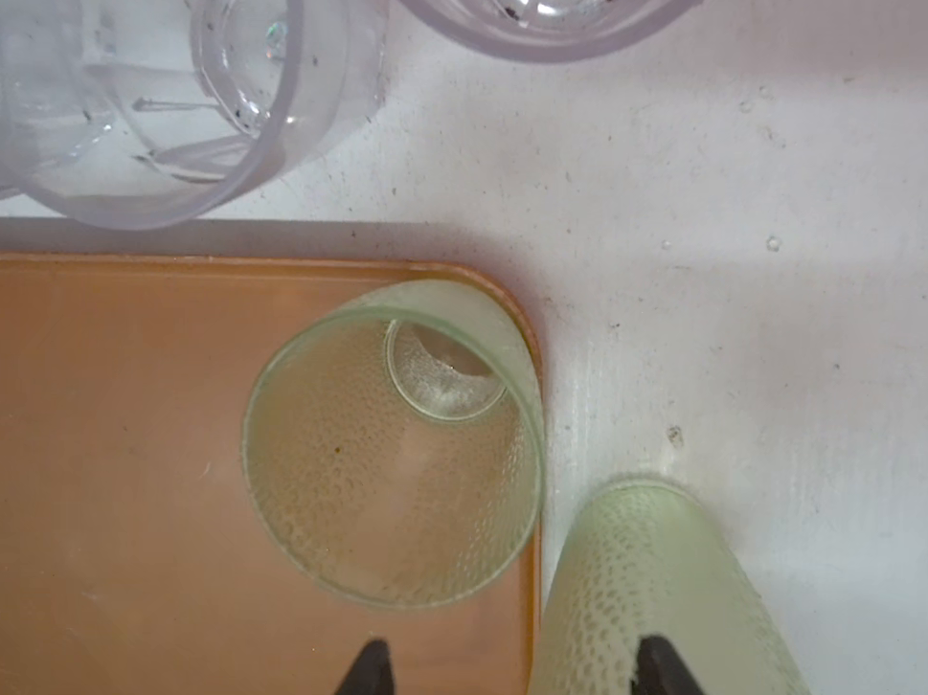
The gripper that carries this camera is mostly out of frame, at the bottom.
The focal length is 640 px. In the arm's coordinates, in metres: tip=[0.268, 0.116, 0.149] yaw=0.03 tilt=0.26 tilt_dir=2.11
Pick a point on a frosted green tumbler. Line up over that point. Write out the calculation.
Frosted green tumbler: at (646, 575)
Going straight down, the gripper lands at: (547, 363)
Offset right in the image ~ 0.031 m
Offset up in the image ~ -0.037 m
Image right, in the arm's axes = (cos(yaw), sin(yaw)) = (cos(0.03), sin(0.03)) = (1.000, 0.030)
Image up, in the arm's axes = (-sin(yaw), cos(yaw)) = (-0.030, 1.000)
Move = offset right * image right + offset up * image up = 0.031 * (1.000, 0.030) + (-0.037) * (-0.030, 1.000) = (0.032, -0.036) m
Goal = tip + move = (0.268, 0.116) + (0.032, -0.036) = (0.300, 0.080) m
Distance to move = sqrt(0.032**2 + (-0.036)**2) = 0.048 m
Lined up already (within 0.02 m)? 0.048 >= 0.02, so no
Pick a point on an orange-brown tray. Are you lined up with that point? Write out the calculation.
Orange-brown tray: at (33, 655)
Going straight down, the gripper lands at: (547, 363)
Offset right in the image ~ -0.223 m
Offset up in the image ~ -0.134 m
Image right, in the arm's axes = (cos(yaw), sin(yaw)) = (cos(0.03), sin(0.03)) = (1.000, 0.030)
Image up, in the arm's axes = (-sin(yaw), cos(yaw)) = (-0.030, 1.000)
Move = offset right * image right + offset up * image up = -0.223 * (1.000, 0.030) + (-0.134) * (-0.030, 1.000) = (-0.219, -0.141) m
Goal = tip + move = (0.268, 0.116) + (-0.219, -0.141) = (0.049, -0.025) m
Distance to move = sqrt((-0.219)**2 + (-0.141)**2) = 0.260 m
Lined up (within 0.02 m)? 0.260 >= 0.02, so no
